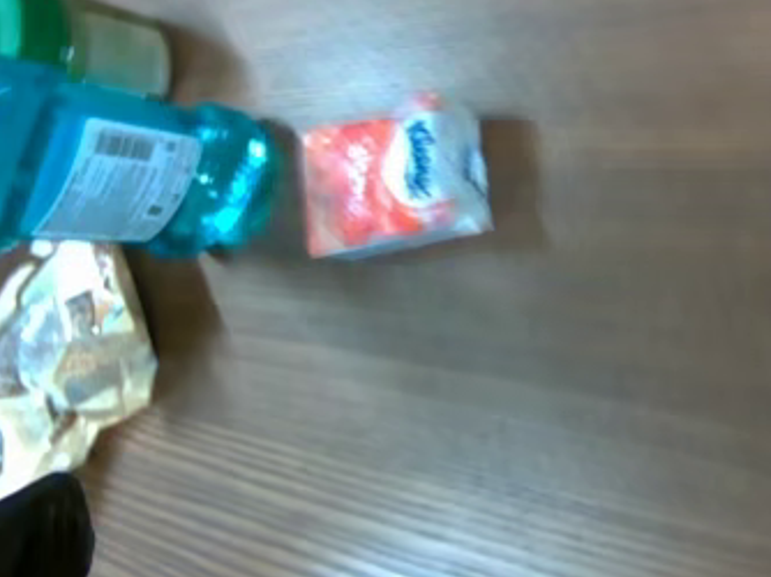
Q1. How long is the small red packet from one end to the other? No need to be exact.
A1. Best guess, 0.07 m.

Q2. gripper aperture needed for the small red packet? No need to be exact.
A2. Around 0.05 m, I'd say.

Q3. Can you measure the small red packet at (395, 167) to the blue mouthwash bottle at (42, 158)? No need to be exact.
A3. My estimate is 0.13 m.

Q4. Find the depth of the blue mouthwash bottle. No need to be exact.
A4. 0.28 m or so.

